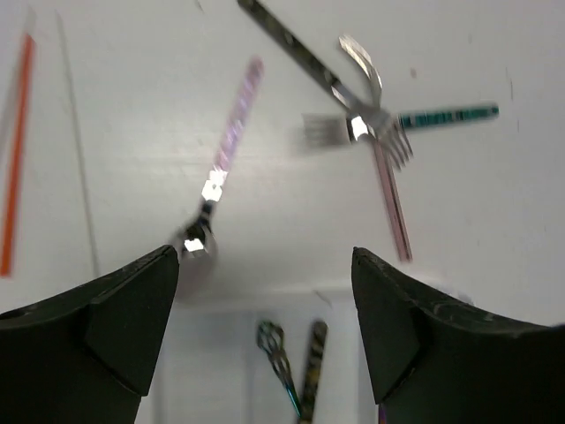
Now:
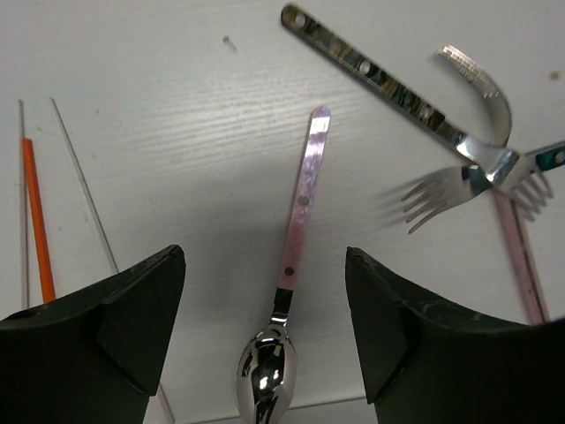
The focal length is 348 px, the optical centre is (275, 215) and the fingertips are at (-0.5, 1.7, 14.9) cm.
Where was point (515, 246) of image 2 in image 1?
[386, 187]
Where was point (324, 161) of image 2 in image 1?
[255, 100]
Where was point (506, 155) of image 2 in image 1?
[380, 114]
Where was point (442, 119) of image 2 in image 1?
[337, 80]
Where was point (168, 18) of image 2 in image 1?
out of view
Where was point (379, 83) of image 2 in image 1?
[298, 52]
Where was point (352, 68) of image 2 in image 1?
[281, 38]
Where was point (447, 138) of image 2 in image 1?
[340, 96]
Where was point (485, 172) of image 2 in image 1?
[366, 125]
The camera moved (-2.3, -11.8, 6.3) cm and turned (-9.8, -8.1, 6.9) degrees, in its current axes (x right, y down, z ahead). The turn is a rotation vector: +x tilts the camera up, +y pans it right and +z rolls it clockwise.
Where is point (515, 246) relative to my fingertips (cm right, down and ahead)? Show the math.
Match in image 1: (386, 187)
Lens distortion: small
Corrected for the turn = (386, 187) rotated by (9.8, 8.1, -6.9) degrees = (440, 104)
Shift in y = 104 - 246 = -142 px
Pixels from centre = 104 - 215 = -111 px
Depth = (focal length · move down - pixels from centre · move ahead) / shift = (348 · (-11.8) - (-111) · 6.3) / (-142) = (-4106.4 - (-699.3)) / (-142) = -3407.1 / (-142) = 24.0 cm
Right of the camera ≈ 16.7 cm
Down from the camera ≈ 2.2 cm
Offset = (right, down, depth) - fingertips = (16.7, 2.2, 24.0) - (-0.5, 1.7, 14.9) = (17.2, 0.5, 9.1) cm
Between the fingers? no
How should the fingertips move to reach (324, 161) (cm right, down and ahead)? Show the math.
Match in image 1: (255, 100)
Lens distortion: small
Corrected for the turn = (255, 100) rotated by (9.8, 8.1, -6.9) degrees = (286, 30)
Shift in y = 30 - 161 = -131 px
Pixels from centre = 30 - 215 = -185 px
Depth = (focal length · move down - pixels from centre · move ahead) / shift = (348 · (-11.8) - (-185) · 6.3) / (-131) = (-4106.4 - (-1165.5)) / (-131) = -2940.9 / (-131) = 22.4 cm
Right of the camera = (x - centre x) · depth / focal length = (324 - 275) · 22.4 / 348 = 3.2 cm
Down from the camera = (y - centre y) · depth / focal length = (161 - 215) · 22.4 / 348 = -3.5 cm
Offset = (right, down, depth) - fingertips = (3.2, -3.5, 22.4) - (-0.5, 1.7, 14.9) = (3.7, -5.2, 7.5) cm
Between the fingers? no
